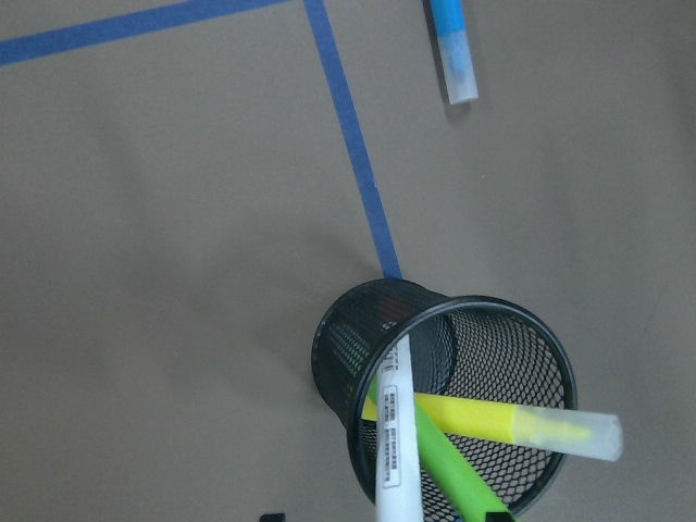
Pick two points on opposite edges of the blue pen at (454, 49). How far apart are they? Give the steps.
Real span ≈ 1.5 cm
Edges: (440, 52), (469, 47)
Apparent span = sqrt((469 - 440)^2 + (52 - 47)^2) = 29 px
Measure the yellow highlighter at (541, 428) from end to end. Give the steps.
Real span ≈ 7.3 cm
Edges: (428, 414), (622, 439)
Apparent span = sqrt((622 - 428)^2 + (439 - 414)^2) = 196 px
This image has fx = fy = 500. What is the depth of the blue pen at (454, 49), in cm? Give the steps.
Distance = focal length * real span / apparent span = 500 * 1.5 / 29 = 25.9 cm
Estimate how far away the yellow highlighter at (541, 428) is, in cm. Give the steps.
Distance = focal length * real span / apparent span = 500 * 7.3 / 196 = 18.6 cm
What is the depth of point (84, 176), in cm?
23.3
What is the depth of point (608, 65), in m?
0.297
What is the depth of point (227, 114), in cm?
24.6
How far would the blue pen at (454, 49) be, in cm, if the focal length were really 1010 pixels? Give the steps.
Distance = focal length * real span / apparent span = 1010 * 1.5 / 29 = 52.2 cm
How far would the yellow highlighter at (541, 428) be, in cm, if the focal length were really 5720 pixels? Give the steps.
Distance = focal length * real span / apparent span = 5720 * 7.3 / 196 = 213.0 cm
